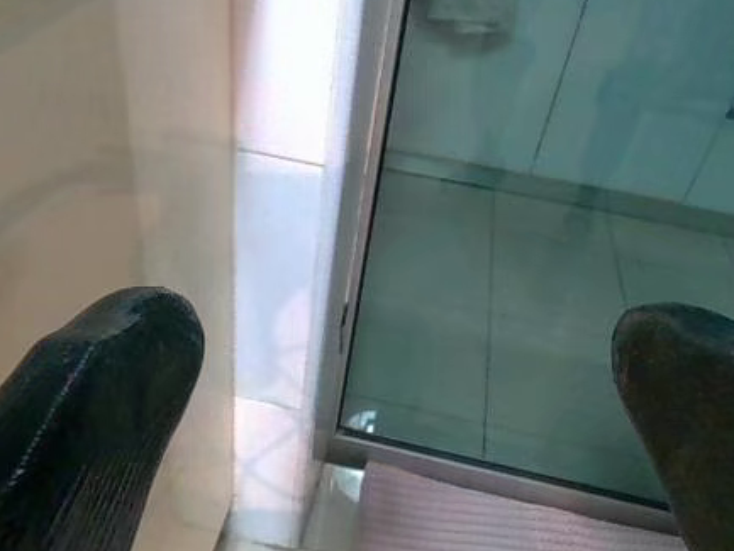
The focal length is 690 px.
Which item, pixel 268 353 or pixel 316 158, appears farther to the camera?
pixel 268 353

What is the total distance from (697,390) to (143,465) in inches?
2.59

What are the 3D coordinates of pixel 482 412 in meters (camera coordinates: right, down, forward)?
(0.153, 0.184, 0.933)

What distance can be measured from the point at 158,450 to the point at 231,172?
44.5cm

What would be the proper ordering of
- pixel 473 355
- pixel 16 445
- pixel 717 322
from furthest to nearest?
pixel 473 355 → pixel 717 322 → pixel 16 445

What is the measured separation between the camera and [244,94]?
474 mm

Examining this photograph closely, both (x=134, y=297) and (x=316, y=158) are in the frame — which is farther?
(x=316, y=158)

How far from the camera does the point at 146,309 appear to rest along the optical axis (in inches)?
3.44

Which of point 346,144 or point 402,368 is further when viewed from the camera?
point 402,368

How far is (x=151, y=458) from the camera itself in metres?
0.084

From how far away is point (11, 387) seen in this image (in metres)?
0.071

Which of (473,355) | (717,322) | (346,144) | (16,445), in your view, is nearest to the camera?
(16,445)

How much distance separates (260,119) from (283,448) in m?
0.390

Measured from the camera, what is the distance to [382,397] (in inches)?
36.86

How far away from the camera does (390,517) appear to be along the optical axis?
92.2 cm

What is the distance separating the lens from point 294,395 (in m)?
0.690

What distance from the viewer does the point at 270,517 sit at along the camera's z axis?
2.722 feet

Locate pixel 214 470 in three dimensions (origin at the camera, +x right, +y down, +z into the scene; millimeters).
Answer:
(-156, 199, 705)

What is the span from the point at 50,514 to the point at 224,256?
0.505m

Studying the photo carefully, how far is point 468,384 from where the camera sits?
904 millimetres

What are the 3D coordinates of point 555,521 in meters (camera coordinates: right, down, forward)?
(0.255, 0.333, 0.949)

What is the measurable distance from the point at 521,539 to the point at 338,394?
31.8cm

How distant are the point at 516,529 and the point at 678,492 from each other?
2.991ft
